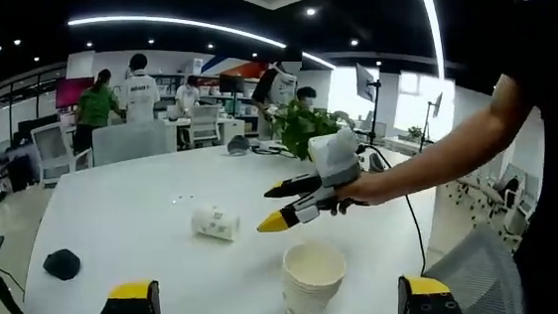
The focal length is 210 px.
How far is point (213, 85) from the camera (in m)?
5.01
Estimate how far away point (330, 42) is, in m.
4.12
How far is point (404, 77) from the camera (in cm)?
436.8
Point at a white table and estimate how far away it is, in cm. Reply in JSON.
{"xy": [154, 214], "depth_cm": 46.8}
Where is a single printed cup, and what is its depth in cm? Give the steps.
Location: (215, 223)
Endpoints: (212, 237), (218, 209)
Apparent span = sqrt((218 - 212)**2 + (237 - 209)**2) = 29 px
Actual span ~ 5.7 cm
Distance from the camera = focal length * actual span / apparent span = 210 * 5.7 / 29 = 41.3 cm
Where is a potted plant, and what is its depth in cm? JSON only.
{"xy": [308, 127], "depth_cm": 80.8}
